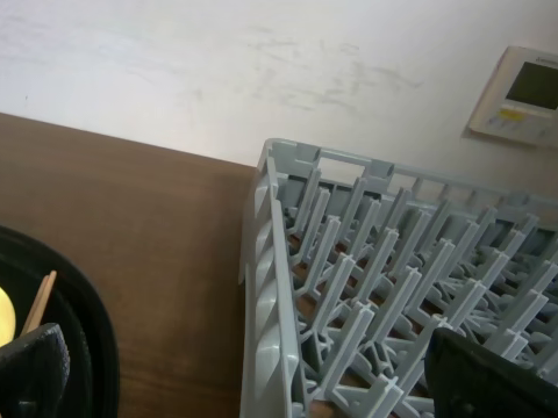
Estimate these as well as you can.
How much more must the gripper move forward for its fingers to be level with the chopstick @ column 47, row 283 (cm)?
About 17.4 centimeters.

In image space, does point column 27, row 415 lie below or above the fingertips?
Below.

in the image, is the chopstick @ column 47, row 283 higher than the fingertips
Yes.

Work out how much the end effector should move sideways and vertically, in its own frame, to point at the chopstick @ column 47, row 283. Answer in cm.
15.8 centimeters to the left, 10.8 centimeters down.

